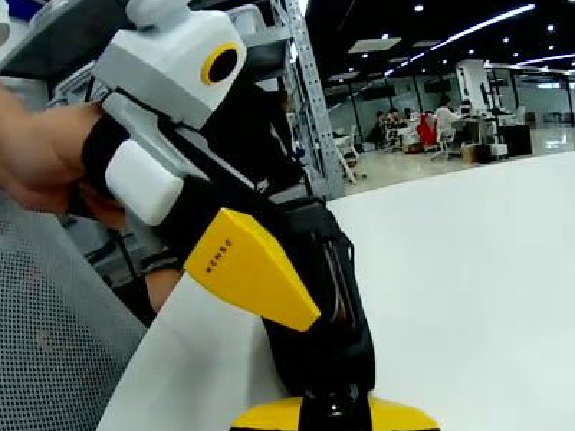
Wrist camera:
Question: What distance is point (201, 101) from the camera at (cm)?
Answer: about 14.3 cm

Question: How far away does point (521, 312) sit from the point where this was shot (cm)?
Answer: about 13.0 cm

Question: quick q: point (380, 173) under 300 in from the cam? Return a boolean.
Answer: true

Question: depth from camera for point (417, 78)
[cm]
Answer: about 558.6 cm

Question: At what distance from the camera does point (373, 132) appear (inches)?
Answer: about 232.7 in

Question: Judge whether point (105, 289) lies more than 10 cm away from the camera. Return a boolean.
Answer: true

